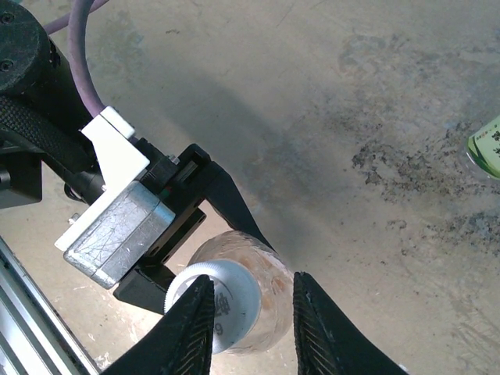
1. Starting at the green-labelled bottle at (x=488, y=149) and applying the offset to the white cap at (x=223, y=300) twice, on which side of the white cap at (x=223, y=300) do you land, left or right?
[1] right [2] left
[2]
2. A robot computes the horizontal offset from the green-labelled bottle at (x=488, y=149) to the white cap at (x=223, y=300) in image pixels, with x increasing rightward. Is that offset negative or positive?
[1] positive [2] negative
[2]
